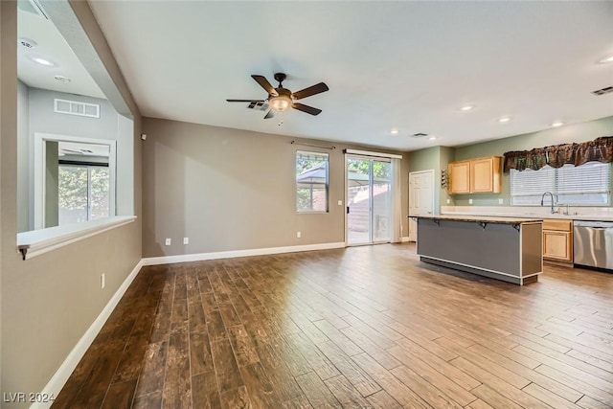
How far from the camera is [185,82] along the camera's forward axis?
3.30m

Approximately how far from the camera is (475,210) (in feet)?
21.2

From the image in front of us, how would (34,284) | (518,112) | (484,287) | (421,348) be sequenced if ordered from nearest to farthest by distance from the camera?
1. (34,284)
2. (421,348)
3. (484,287)
4. (518,112)

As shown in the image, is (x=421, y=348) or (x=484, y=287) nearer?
(x=421, y=348)

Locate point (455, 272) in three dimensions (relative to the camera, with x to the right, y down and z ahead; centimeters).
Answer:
(238, 108, 417)

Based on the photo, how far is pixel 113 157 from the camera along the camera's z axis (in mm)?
4160

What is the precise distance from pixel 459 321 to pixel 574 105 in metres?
3.97

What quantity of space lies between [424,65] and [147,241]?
16.3 feet

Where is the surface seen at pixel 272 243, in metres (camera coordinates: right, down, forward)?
(-0.74, 0.85, 5.66)

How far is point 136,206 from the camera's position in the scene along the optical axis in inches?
161

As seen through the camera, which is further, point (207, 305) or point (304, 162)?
point (304, 162)

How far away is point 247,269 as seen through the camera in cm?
432

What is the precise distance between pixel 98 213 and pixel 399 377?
7.78 metres

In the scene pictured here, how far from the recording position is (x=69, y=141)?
12.5 feet

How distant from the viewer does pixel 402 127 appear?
5188mm

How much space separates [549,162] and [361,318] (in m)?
5.39

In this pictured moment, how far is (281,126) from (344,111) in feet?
4.66

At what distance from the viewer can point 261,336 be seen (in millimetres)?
2205

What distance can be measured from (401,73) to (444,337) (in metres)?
2.75

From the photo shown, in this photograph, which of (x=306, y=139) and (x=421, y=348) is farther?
(x=306, y=139)

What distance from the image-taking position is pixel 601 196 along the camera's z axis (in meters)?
4.61

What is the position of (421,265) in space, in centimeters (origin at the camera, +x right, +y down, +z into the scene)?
(202, 107, 457)

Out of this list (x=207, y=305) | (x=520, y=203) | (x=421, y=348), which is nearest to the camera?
(x=421, y=348)
